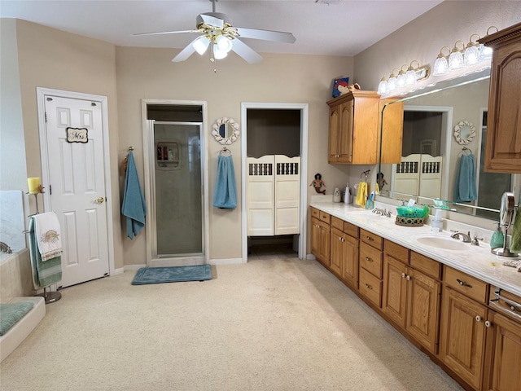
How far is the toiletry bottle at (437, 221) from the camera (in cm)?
277.9
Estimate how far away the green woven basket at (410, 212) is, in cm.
301.2
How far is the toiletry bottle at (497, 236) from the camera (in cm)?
218.2
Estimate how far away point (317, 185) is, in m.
4.578
